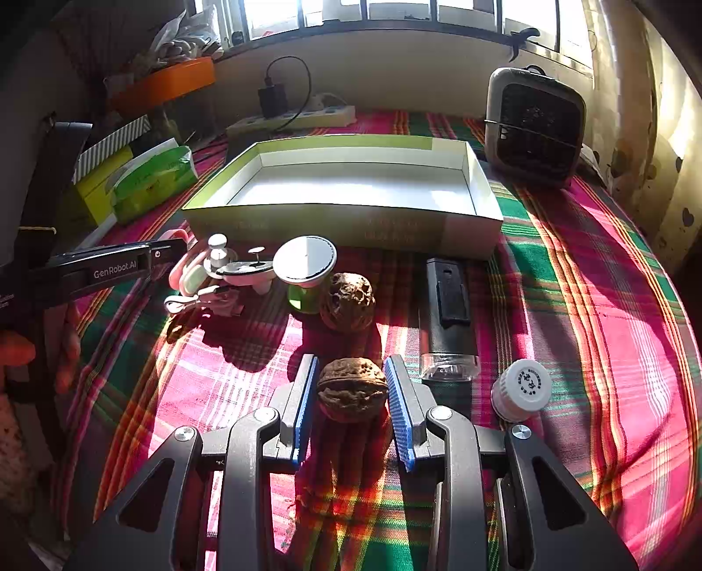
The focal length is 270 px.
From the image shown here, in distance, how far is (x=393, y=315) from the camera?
15.0 centimetres

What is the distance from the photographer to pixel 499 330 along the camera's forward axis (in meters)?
0.136

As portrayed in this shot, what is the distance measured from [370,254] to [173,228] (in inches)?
8.59

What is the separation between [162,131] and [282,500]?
2.161ft

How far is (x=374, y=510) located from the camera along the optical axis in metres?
0.086

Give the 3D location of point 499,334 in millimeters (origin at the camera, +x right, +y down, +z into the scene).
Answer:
(85, 23, 134)

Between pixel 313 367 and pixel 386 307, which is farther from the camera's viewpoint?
pixel 386 307

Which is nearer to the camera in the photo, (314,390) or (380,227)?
(314,390)

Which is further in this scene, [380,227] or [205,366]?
[380,227]

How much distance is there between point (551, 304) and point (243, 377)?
0.636ft

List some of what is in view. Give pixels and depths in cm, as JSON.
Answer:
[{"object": "walnut", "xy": [352, 389], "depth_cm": 10.2}, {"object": "black case", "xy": [448, 312], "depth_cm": 12.1}, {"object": "white cap", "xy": [522, 389], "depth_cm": 9.6}, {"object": "pink-and-white clutter", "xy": [220, 277], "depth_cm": 15.6}]

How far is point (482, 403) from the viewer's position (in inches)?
4.41

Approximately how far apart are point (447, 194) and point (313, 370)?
7.88 inches

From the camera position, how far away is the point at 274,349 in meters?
0.142

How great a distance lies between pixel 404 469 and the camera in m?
0.097

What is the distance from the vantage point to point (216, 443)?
67 mm

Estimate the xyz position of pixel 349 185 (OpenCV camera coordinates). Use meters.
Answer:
(0.000, -0.105, 0.244)

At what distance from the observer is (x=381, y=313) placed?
0.151 m
